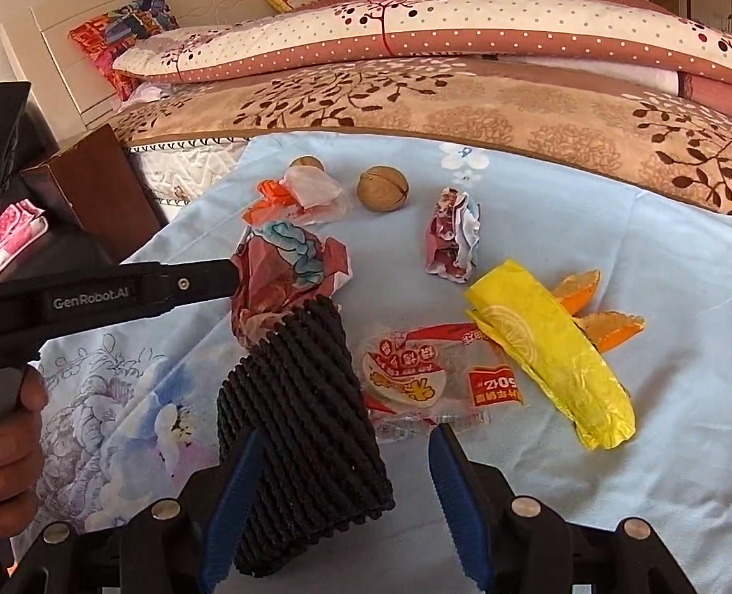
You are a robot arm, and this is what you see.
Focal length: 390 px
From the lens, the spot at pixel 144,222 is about 85 centimeters away.
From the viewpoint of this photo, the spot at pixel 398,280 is 24 centimeters away.
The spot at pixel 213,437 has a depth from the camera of 18 centimeters.
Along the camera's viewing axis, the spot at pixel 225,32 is 79 centimeters out.
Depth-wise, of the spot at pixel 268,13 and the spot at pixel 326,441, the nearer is the spot at pixel 326,441.
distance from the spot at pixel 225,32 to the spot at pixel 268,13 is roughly 104 centimeters
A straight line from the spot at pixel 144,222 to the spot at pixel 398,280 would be 85 centimeters long.
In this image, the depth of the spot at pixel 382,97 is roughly 48 centimeters.
